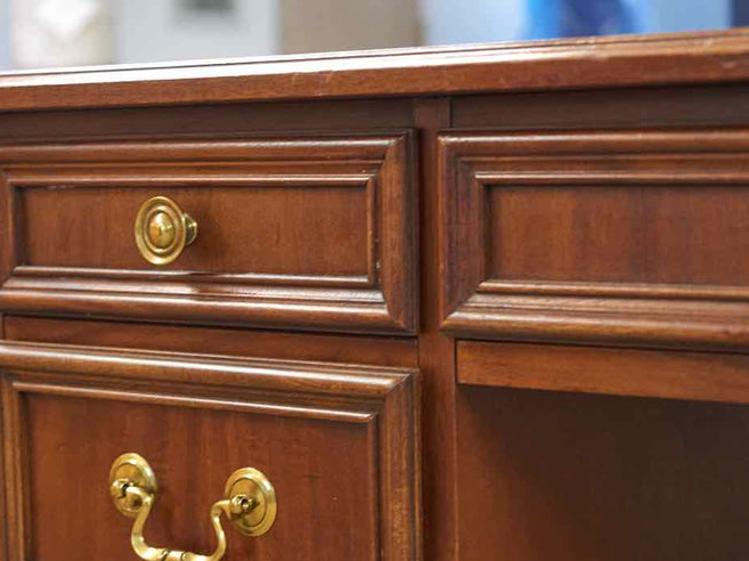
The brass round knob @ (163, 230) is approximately 0.04 meters in width.
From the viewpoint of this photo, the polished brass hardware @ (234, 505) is 1.26 meters away.
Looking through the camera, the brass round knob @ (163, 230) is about 1.26 meters away.
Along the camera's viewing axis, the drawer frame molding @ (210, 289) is 1.26 meters out.
